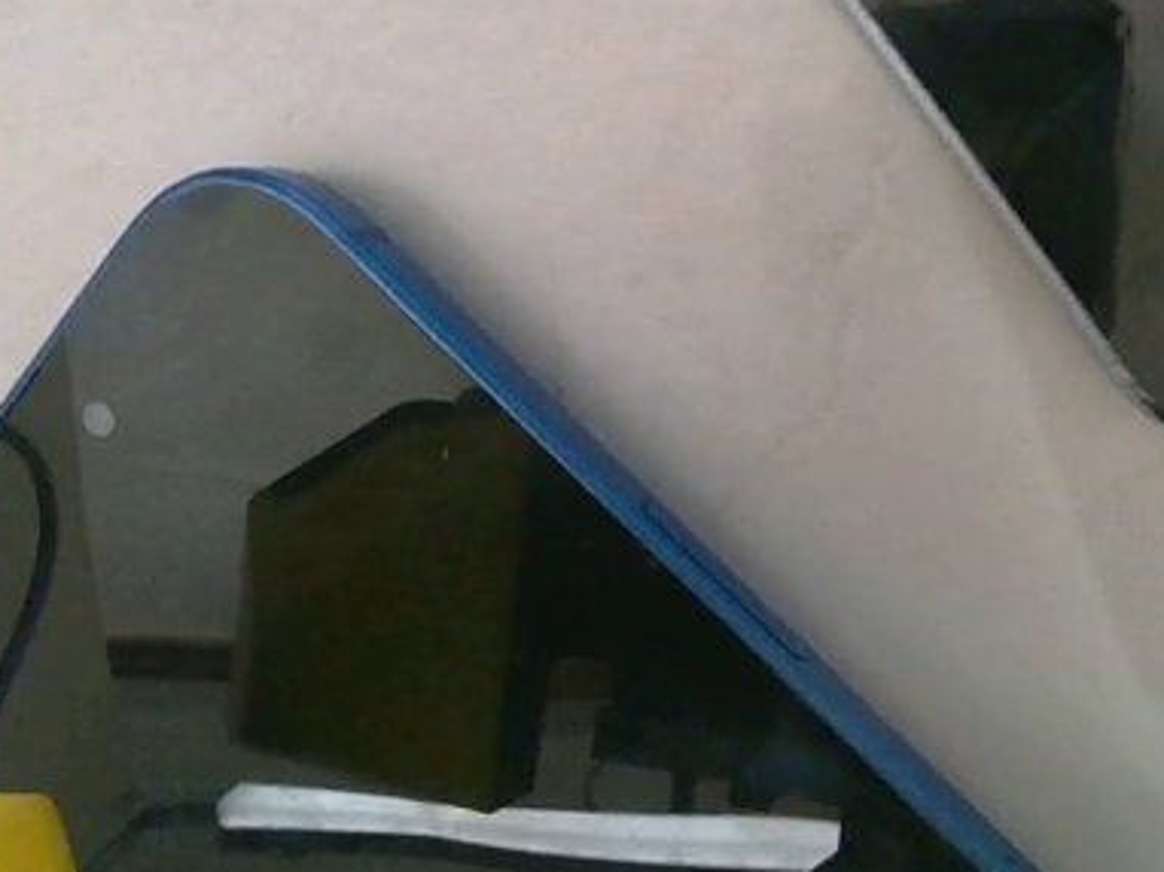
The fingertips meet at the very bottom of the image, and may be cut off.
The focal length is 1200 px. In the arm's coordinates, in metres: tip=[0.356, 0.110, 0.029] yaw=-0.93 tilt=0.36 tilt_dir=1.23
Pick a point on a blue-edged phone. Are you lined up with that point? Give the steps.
Blue-edged phone: pixel (434, 708)
Where the gripper would land: (670, 817)
Offset right in the picture ≈ -0.020 m
Offset up in the picture ≈ 0.008 m
Picture right, in the arm's axes = (cos(yaw), sin(yaw)) = (cos(-0.93), sin(-0.93)) = (0.598, -0.802)
Picture up, in the arm's axes = (-sin(yaw), cos(yaw)) = (0.802, 0.598)
Move = offset right × picture right + offset up × picture up = -0.020 × (0.598, -0.802) + 0.008 × (0.802, 0.598) = (-0.006, 0.021) m
Target = tip + move = (0.356, 0.110) + (-0.006, 0.021) = (0.350, 0.131) m
Length of the move = √((-0.006)² + 0.021²) = 0.022 m
Lined up (within 0.02 m)? 0.022 ≥ 0.02, so no
